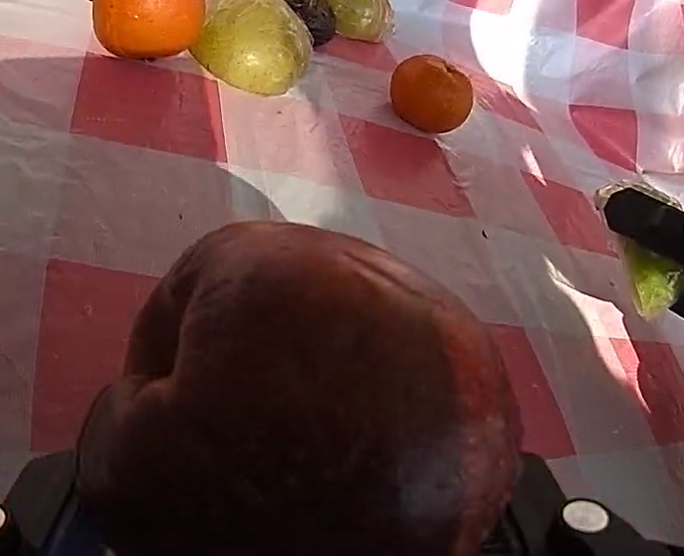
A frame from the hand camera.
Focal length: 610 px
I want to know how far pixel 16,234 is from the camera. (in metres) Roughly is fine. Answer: 0.15m from the camera.
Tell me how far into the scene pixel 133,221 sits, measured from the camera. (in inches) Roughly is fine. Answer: 7in or so.
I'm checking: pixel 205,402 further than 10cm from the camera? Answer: No
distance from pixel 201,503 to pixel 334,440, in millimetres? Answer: Looks like 18mm.
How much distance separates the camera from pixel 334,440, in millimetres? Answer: 70mm from the camera.
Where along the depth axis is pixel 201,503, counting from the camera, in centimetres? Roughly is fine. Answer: 7cm from the camera.
